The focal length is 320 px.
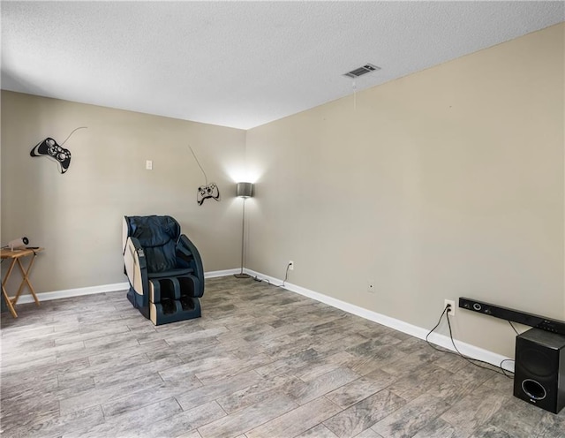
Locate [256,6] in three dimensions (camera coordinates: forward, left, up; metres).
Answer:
(1.96, 0.16, 1.31)

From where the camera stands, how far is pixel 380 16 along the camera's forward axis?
2.05m

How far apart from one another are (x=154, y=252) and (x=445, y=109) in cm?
344

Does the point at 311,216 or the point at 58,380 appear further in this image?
the point at 311,216

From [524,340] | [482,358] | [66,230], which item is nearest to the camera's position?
[524,340]

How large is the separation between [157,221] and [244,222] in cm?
165

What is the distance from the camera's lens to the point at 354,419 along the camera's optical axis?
180cm

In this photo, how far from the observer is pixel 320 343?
9.08 ft

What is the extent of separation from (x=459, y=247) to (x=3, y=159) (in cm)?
479

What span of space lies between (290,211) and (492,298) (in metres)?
2.64

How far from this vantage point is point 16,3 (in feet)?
6.46

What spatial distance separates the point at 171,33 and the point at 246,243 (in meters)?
3.53

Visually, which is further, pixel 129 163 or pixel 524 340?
pixel 129 163

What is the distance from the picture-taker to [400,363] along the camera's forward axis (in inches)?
96.1

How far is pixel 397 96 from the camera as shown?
3080mm

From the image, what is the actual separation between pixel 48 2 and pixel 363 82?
257 cm

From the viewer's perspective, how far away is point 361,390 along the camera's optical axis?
208 centimetres

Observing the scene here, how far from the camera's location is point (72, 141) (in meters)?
3.94

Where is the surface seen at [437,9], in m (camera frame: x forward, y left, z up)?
(1.97, -0.96, 1.30)

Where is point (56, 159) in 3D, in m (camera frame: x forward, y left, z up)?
(3.85, 2.75, 0.72)

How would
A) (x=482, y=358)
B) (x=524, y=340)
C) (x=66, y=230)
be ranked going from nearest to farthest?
(x=524, y=340)
(x=482, y=358)
(x=66, y=230)

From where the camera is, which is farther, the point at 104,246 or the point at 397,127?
the point at 104,246

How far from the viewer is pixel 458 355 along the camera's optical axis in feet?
8.44
